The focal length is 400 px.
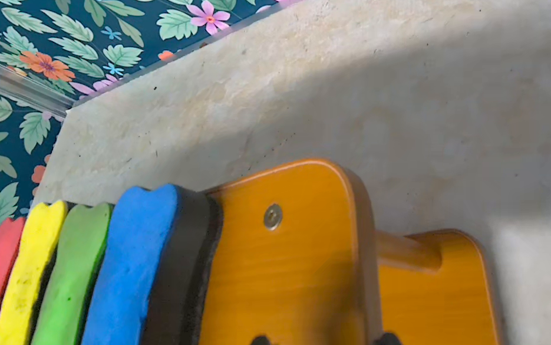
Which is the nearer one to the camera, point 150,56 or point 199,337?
point 199,337

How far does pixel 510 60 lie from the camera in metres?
0.24

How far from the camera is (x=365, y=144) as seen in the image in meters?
0.30

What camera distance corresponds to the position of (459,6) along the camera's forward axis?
0.928ft

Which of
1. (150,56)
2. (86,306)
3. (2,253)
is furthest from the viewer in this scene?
(150,56)

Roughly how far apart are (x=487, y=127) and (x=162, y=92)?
45.0 cm

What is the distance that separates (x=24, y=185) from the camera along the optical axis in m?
0.83

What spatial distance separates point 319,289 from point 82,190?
607 mm

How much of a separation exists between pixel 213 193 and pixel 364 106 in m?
0.20

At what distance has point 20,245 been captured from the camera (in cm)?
19.9

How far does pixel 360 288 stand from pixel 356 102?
24.3cm

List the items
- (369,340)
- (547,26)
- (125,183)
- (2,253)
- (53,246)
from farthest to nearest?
1. (125,183)
2. (547,26)
3. (2,253)
4. (53,246)
5. (369,340)

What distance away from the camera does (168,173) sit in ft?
1.59

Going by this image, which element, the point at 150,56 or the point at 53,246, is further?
the point at 150,56

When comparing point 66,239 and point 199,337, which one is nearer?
point 199,337

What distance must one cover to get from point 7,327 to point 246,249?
0.401ft

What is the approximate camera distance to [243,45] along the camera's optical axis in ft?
1.54

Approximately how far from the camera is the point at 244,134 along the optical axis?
1.352 feet

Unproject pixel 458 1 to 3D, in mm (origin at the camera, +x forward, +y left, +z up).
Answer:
(285, -143, 124)

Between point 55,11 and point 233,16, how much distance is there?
0.28m

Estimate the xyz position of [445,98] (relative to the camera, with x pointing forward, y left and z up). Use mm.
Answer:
(270, -123, 50)

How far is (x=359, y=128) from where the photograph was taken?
31.3 cm

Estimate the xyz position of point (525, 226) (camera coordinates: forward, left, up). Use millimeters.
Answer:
(214, -141, -28)
